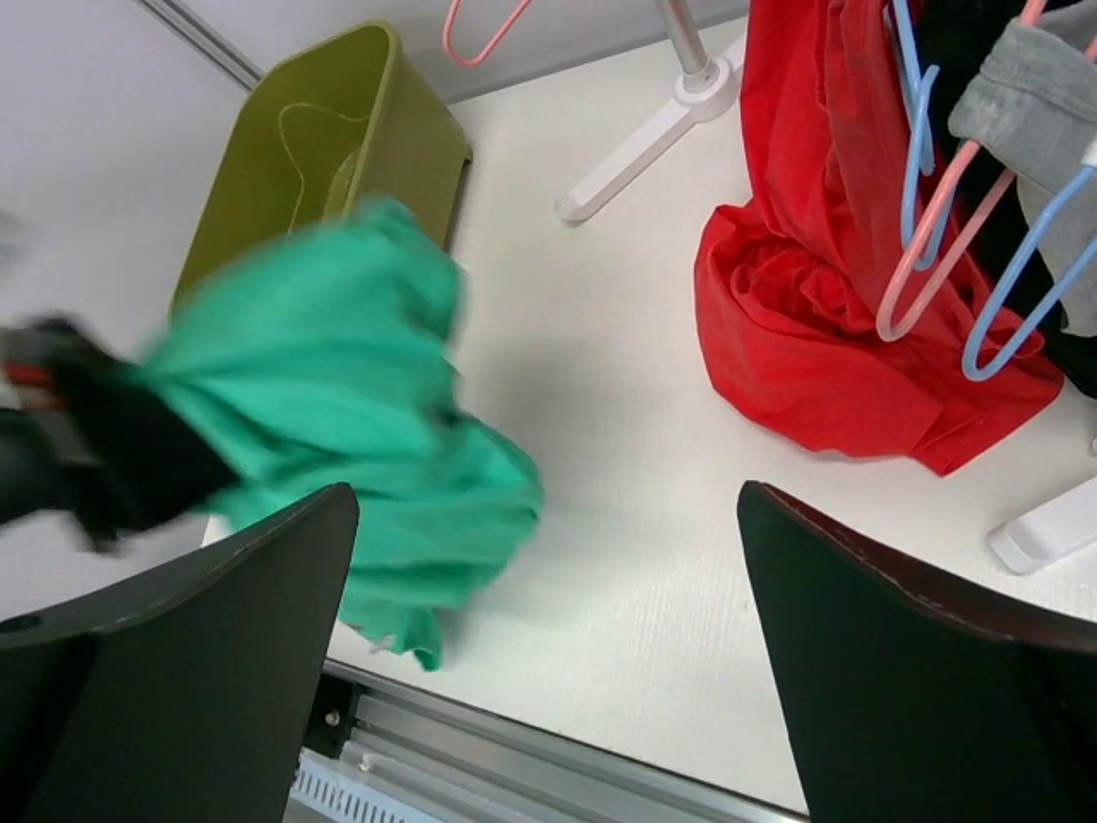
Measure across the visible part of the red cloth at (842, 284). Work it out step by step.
Physical size: about 31.0 cm
Edges: (744, 71), (926, 465)
Apparent size = sqrt((926 - 744)^2 + (465 - 71)^2) = 434 px
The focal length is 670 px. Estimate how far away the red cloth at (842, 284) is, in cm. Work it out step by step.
Distance = focal length * physical size / apparent size = 670 * 31.0 / 434 = 47.9 cm
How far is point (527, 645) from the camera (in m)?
0.573
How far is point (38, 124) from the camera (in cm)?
75.6
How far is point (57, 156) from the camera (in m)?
0.772
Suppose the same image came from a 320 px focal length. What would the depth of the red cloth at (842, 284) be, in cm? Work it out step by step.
Distance = focal length * physical size / apparent size = 320 * 31.0 / 434 = 22.9 cm
